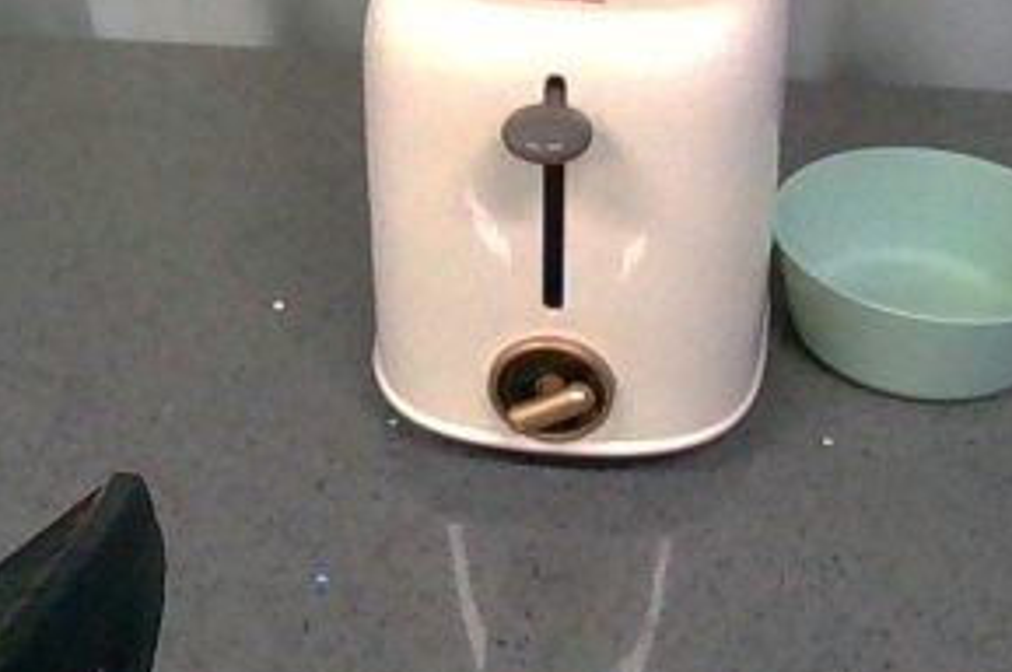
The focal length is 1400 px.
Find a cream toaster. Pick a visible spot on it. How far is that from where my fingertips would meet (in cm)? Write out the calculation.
Where the fingertips would meet: at (702, 535), depth ~ 10.2 cm
Cream toaster: at (569, 113), depth ~ 37.2 cm
Forward = object depth - fingertip depth = 37.2 - 10.2 = 27.0 cm
Right of the fingertips ~ -1.2 cm
Down from the fingertips ~ -5.5 cm
Straight-line distance = sqrt(forward**2 + right**2 + down**2) = sqrt(27.0**2 + (-1.2)**2 + (-5.5)**2) = 27.6 cm
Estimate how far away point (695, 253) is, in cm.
41.4
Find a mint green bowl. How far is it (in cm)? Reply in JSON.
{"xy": [936, 264], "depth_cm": 57.4}
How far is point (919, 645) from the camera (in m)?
0.406
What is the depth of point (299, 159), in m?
0.657
